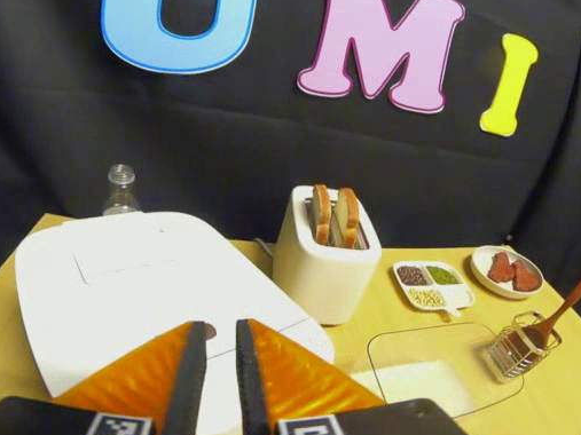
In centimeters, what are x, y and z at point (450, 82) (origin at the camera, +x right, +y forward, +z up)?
(37.3, 71.4, 31.6)

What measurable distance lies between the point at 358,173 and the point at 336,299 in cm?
35.5

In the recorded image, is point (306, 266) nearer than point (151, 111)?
Yes

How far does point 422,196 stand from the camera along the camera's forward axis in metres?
0.855

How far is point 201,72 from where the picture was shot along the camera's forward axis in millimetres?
596

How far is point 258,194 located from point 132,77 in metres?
0.363

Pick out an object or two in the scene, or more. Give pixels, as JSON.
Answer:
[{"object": "rice cooker", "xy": [125, 287]}, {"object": "button", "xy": [210, 332]}]

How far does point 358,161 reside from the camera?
77.1cm

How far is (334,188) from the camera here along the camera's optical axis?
788 millimetres

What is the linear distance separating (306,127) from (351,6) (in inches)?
11.46

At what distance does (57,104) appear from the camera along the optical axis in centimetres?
53.8

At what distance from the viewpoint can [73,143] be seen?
585 mm

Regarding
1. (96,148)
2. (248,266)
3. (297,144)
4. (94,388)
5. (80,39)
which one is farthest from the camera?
(297,144)

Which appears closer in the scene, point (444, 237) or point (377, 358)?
point (377, 358)

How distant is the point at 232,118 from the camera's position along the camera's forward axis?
0.657m

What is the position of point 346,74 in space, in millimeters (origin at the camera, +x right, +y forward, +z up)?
(120, 668, 311)

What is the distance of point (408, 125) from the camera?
0.753 metres

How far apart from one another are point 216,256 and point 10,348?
1.054 ft
